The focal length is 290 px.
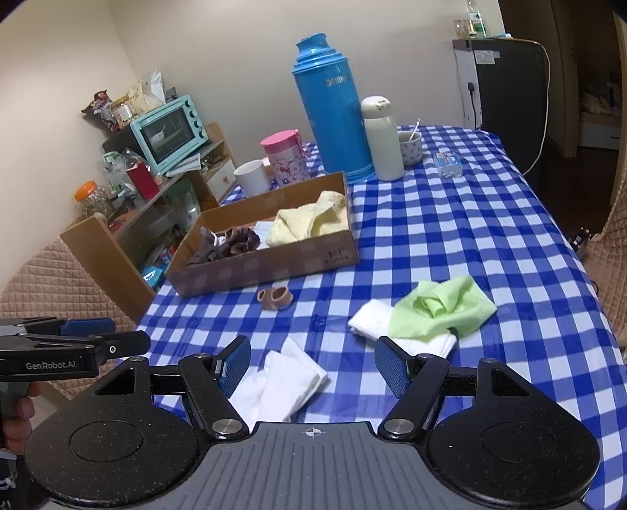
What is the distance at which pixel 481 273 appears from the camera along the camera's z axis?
1.172ft

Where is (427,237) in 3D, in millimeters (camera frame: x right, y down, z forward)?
(185, -55, 446)

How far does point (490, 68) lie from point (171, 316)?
116.4cm

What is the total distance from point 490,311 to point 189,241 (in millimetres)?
549

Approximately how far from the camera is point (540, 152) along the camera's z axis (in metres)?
0.77

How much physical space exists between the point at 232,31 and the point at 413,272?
1387 mm

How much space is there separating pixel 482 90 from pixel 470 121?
0.26 m

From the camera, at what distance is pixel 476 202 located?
472 mm

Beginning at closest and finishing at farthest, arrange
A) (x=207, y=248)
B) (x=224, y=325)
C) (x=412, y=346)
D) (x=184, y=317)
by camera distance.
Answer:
(x=412, y=346) < (x=224, y=325) < (x=184, y=317) < (x=207, y=248)

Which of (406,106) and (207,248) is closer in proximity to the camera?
(207,248)

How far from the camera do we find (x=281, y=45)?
1.03 meters

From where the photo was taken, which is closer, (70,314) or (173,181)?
(70,314)

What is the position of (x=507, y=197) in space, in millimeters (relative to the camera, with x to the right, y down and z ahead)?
(369, -140, 456)

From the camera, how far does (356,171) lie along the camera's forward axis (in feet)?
2.09

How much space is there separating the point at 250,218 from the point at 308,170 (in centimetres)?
20.9

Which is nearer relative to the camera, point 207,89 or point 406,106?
point 406,106

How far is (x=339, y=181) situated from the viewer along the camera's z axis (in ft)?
1.87

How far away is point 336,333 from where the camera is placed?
36.4 cm

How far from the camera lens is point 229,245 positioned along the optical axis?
0.54 m

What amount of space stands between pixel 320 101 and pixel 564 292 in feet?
1.85

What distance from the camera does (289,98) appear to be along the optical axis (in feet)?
4.00

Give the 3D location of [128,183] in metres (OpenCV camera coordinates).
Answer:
(-0.785, -0.375, 1.031)

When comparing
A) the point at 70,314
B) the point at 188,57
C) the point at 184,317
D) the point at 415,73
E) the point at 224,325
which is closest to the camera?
the point at 224,325
